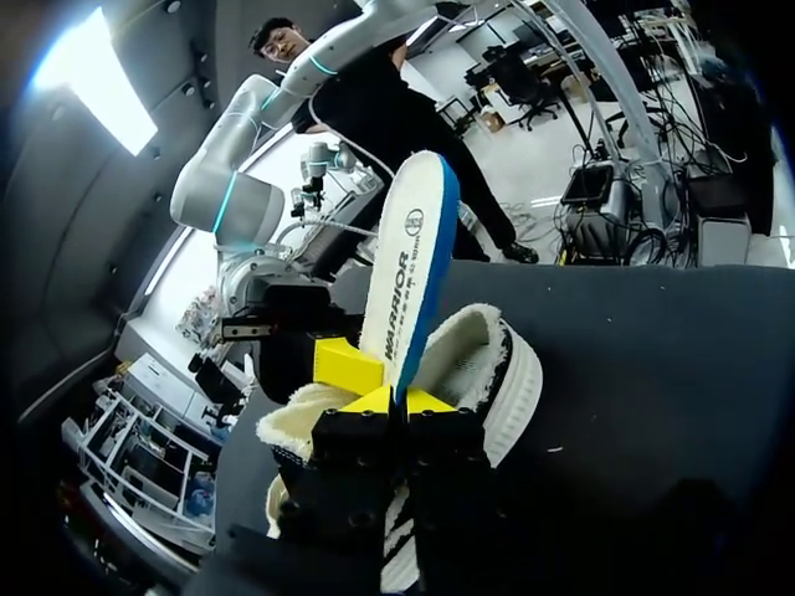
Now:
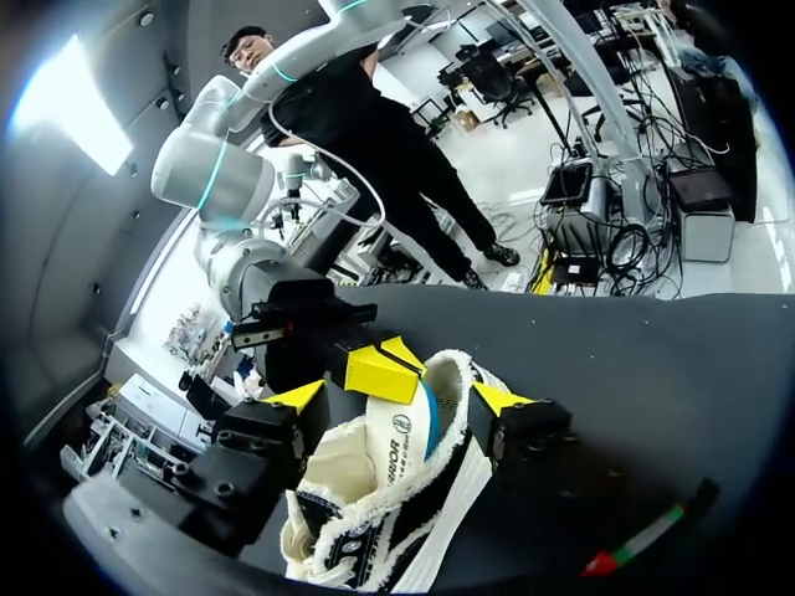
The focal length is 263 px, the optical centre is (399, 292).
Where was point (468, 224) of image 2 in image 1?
[489, 221]
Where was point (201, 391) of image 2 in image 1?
[211, 374]
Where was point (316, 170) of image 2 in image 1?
[340, 159]
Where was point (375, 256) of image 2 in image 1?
hidden
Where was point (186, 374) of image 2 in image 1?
[197, 356]
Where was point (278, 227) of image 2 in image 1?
[299, 215]
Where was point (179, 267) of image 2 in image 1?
[197, 251]
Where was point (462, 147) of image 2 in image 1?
[487, 147]
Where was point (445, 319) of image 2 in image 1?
[466, 289]
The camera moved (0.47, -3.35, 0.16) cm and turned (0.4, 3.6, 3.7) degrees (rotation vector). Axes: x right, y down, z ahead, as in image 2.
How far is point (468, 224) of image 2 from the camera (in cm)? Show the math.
Same point in image 1: (489, 221)
Lens distortion: small
Corrected for the turn = (489, 221) rotated by (-0.4, -3.6, -3.7) degrees = (466, 219)
Shift in y = 219 − 224 = -5 px, too small to triangulate
Estimated depth ≈ 128.6 cm
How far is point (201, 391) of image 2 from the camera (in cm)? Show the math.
Same point in image 1: (211, 374)
Lens distortion: too large to triangulate
Estimated depth ≈ 243.2 cm
